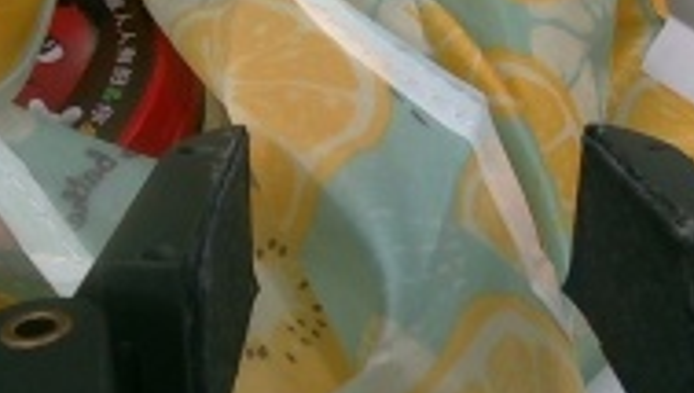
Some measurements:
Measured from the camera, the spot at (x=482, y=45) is fourteen centimetres away.
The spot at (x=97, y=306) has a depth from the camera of seven centimetres.
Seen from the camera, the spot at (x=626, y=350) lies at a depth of nine centimetres.
